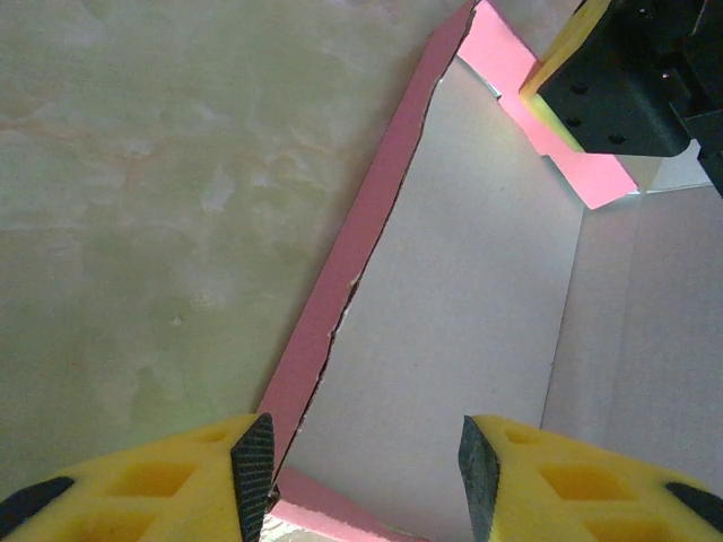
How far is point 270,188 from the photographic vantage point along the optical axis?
141mm

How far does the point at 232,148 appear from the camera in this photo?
0.14m

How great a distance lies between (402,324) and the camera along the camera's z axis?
0.534ft

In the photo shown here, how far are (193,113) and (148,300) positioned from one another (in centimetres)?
5.7

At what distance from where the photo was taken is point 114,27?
0.397 ft

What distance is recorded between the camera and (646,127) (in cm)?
15.9

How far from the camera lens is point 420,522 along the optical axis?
0.496 ft

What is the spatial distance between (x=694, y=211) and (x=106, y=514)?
0.799ft

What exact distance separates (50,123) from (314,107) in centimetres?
7.9

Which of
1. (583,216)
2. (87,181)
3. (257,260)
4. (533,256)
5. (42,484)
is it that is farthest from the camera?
(583,216)

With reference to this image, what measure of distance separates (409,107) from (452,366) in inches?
4.02

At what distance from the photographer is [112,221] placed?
0.373 ft

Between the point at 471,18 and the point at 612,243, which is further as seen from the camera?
the point at 612,243

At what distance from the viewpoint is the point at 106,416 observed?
0.349 ft

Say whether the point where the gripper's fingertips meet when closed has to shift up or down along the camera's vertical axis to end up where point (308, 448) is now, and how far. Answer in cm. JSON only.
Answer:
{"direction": "down", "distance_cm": 2.5}

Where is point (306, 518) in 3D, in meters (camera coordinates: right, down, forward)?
(-0.015, 0.070, 0.123)

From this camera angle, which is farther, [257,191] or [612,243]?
[612,243]

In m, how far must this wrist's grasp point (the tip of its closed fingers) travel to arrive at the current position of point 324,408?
0.05

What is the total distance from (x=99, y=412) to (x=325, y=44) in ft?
0.46

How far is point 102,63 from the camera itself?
11.8 cm

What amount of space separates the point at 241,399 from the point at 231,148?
0.07 metres

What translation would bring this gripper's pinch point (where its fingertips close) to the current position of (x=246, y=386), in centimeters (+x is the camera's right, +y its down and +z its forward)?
(-3.4, 0.3, 3.2)

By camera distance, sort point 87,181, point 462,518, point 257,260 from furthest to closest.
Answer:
point 462,518 > point 257,260 > point 87,181

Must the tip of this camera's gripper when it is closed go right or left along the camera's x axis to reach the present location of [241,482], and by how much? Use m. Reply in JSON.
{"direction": "left", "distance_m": 0.022}

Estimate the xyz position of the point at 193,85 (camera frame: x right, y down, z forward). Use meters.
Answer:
(-0.050, -0.055, 0.131)

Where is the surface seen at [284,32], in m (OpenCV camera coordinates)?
(-0.027, -0.083, 0.153)

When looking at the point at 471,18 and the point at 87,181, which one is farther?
the point at 471,18
